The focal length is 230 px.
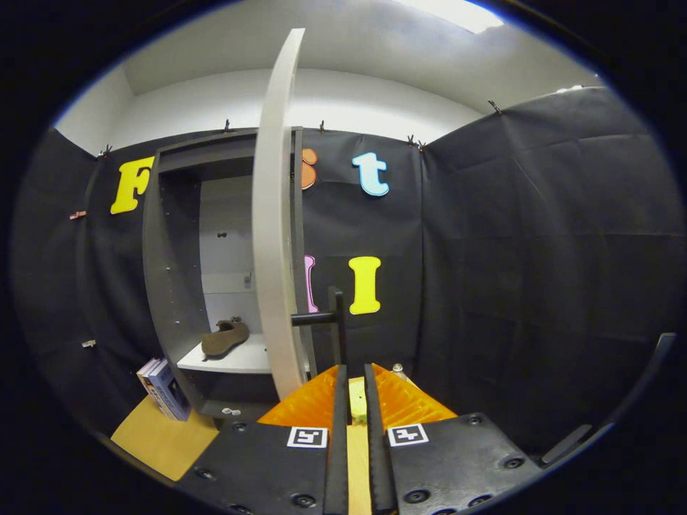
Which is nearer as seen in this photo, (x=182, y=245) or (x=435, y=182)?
(x=182, y=245)

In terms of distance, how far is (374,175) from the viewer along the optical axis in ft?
3.940

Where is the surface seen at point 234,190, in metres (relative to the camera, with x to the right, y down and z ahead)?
(-0.374, -0.265, 0.714)

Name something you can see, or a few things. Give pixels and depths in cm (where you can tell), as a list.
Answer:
- white shelf (232,359): 49.4 cm
- shoe cabinet (172,272): 50.5 cm
- open door (275,237)

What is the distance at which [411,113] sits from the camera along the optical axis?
1.362 meters

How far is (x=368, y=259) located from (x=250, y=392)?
0.900m

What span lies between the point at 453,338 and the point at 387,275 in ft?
1.797

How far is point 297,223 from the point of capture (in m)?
0.455

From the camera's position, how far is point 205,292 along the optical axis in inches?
27.17

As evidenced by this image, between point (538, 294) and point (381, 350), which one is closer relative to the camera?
point (538, 294)

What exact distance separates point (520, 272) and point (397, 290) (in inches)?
27.39

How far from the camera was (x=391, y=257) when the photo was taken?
1.263m

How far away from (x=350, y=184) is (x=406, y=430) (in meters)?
1.222

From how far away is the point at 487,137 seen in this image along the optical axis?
76.9 centimetres

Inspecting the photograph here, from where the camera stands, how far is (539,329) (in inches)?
23.38

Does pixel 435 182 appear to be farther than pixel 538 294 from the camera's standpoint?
Yes

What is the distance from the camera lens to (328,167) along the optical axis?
1.130 m

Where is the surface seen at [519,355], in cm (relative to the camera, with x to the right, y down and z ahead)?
(70.2, 44.1, 66.1)
